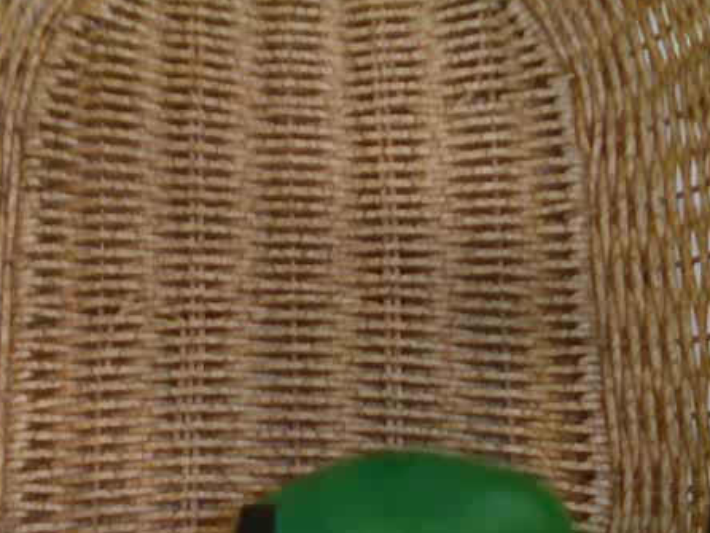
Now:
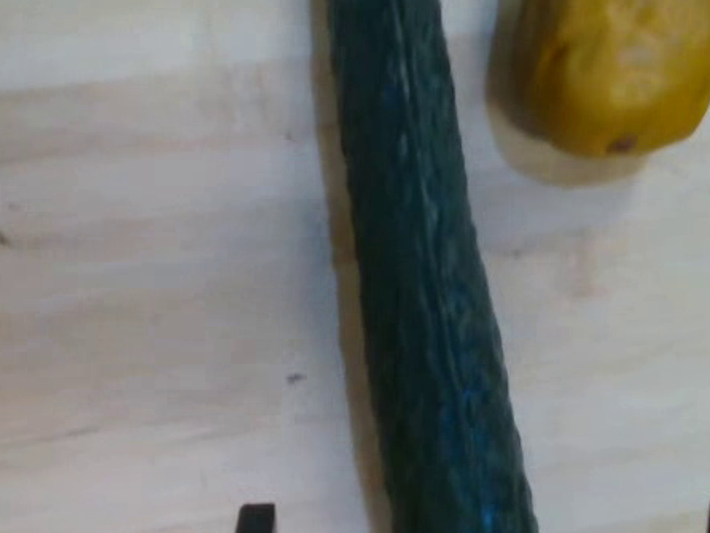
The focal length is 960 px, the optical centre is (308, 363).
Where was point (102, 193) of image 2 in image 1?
out of view
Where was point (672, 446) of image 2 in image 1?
out of view
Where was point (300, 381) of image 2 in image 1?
out of view
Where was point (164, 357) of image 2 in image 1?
out of view
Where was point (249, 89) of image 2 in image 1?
out of view
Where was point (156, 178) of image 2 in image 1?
out of view
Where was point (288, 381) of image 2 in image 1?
out of view
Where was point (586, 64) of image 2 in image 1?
out of view
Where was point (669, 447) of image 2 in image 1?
out of view
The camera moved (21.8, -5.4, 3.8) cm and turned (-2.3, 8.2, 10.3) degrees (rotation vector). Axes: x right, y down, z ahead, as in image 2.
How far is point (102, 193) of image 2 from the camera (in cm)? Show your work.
In image 1: out of view, so can't triangulate
Depth by eye: about 30.0 cm
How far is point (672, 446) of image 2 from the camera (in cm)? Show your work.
In image 1: out of view, so can't triangulate
Depth by eye: about 29.9 cm
